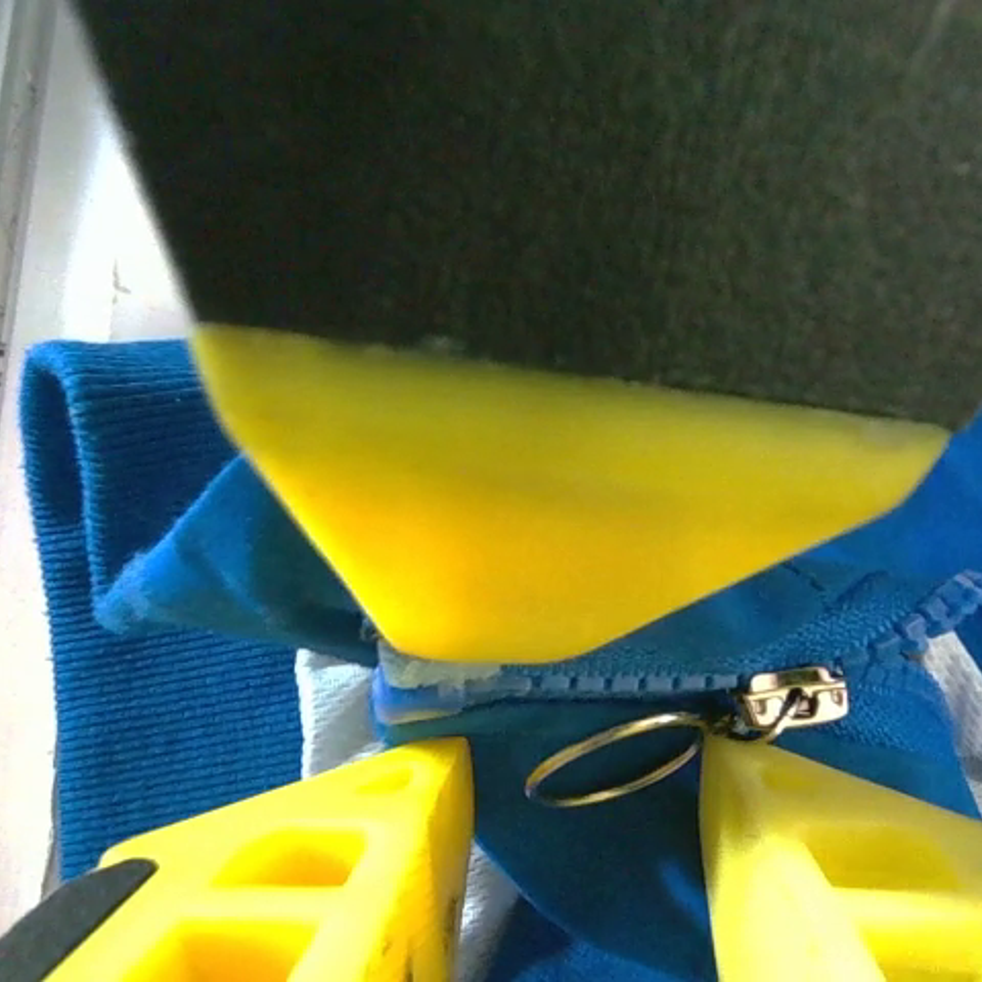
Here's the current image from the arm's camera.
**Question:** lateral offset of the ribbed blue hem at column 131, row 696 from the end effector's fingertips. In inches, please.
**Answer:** Left 3.3 inches

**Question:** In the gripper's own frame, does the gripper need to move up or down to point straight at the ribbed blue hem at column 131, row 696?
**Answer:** Down

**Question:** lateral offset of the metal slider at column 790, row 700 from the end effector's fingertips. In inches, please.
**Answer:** Right 0.9 inches

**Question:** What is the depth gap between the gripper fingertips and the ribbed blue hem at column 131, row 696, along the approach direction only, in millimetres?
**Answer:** 43 millimetres

